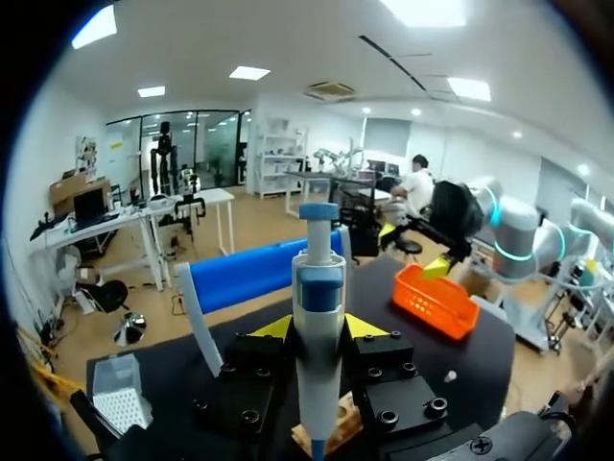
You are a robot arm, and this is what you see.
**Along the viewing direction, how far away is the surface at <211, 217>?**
Approximately 124.5 inches.

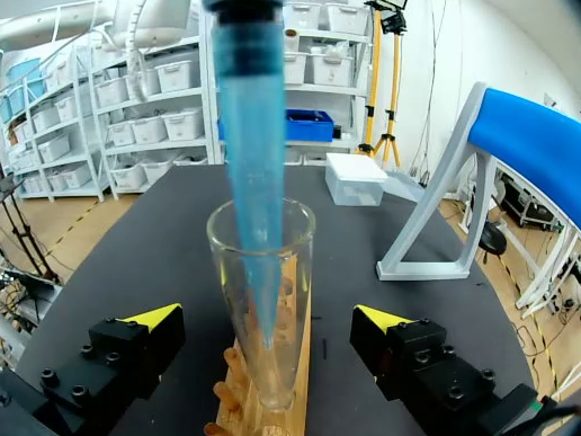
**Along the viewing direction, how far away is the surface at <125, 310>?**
Approximately 9.1 inches.

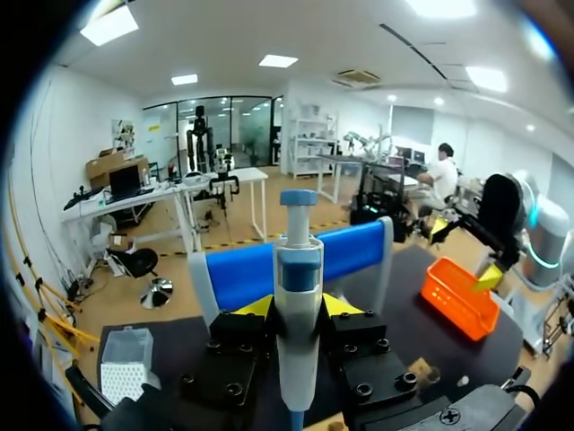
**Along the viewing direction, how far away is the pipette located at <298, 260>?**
Approximately 3.3 inches.

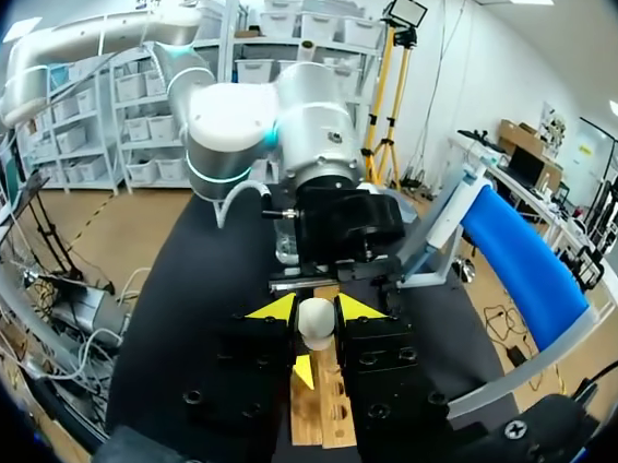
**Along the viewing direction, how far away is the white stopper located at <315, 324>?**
Approximately 4.4 inches.

